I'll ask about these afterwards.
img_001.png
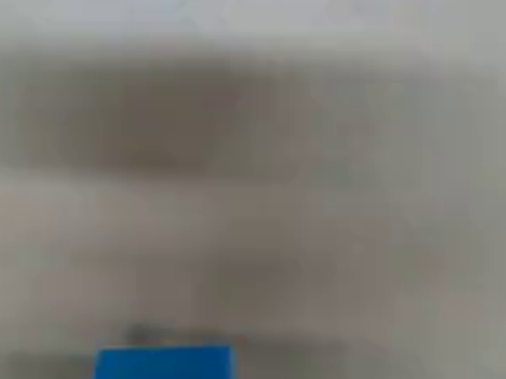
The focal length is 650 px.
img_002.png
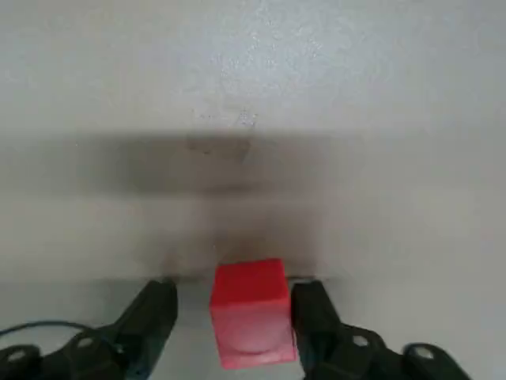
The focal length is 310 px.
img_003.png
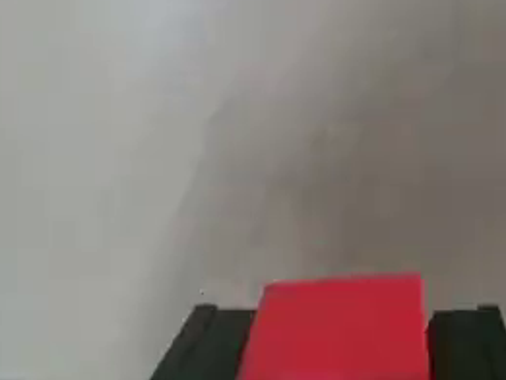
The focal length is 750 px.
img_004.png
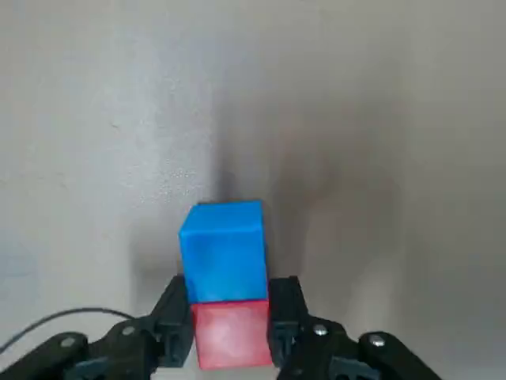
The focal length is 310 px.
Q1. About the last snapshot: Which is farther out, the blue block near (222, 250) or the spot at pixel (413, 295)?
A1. It's the spot at pixel (413, 295).

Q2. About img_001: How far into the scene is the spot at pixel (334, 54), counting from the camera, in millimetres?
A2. 170 millimeters from the camera.

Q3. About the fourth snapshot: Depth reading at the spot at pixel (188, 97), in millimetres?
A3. That's 152 millimeters.

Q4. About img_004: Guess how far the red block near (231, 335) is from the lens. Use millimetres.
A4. The red block near (231, 335) sits about 126 millimeters away.

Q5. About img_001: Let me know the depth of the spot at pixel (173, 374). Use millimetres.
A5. 141 millimeters or so.

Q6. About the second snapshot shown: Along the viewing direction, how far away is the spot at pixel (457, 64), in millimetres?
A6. I'd say 135 millimeters.

